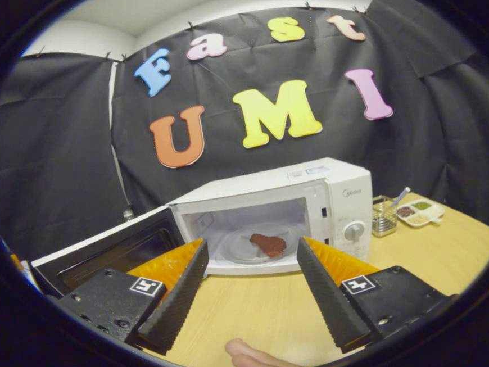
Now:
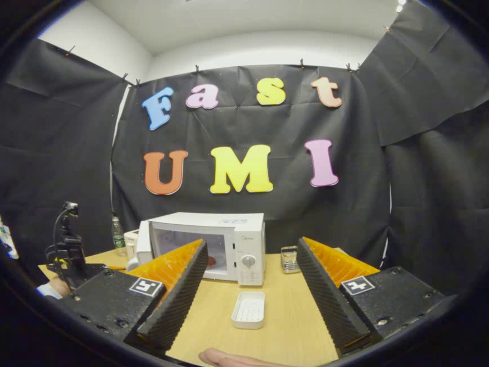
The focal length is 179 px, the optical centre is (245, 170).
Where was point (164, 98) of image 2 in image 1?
[160, 59]
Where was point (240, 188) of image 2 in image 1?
[282, 134]
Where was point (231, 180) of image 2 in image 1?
[267, 127]
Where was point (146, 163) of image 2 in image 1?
[154, 133]
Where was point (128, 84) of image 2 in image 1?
[114, 62]
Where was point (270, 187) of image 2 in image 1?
[319, 127]
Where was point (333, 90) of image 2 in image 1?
[352, 26]
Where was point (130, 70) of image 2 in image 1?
[112, 49]
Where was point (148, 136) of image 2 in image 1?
[149, 103]
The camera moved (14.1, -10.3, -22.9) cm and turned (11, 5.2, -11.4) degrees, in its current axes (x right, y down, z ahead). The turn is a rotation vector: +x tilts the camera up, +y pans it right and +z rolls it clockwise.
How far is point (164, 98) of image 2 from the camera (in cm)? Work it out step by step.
Same point in image 1: (160, 59)
Lens distortion: too large to triangulate
Depth ≈ 112.5 cm
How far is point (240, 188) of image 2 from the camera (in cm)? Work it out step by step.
Same point in image 1: (282, 134)
Lens distortion: too large to triangulate
Depth ≈ 102.9 cm
